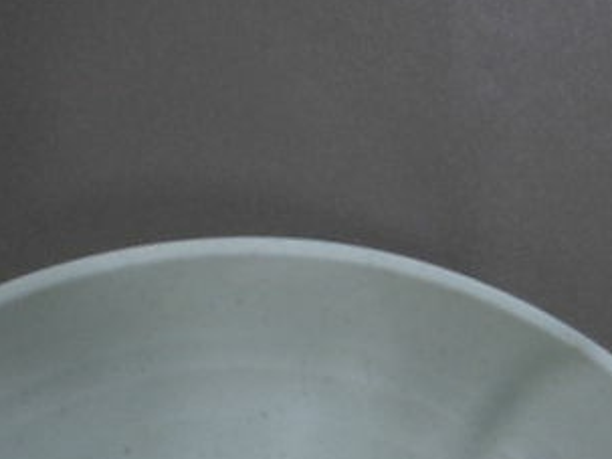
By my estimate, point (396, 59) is 19.0 cm from the camera.
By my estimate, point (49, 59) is 17.8 cm from the camera.
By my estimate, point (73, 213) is 17.2 cm from the camera.
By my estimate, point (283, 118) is 18.3 cm from the camera.
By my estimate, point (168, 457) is 15.7 cm from the camera.
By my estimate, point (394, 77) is 18.9 cm from the camera.
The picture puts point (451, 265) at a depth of 18.2 cm.
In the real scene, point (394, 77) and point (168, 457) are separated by 8.6 cm, point to point.
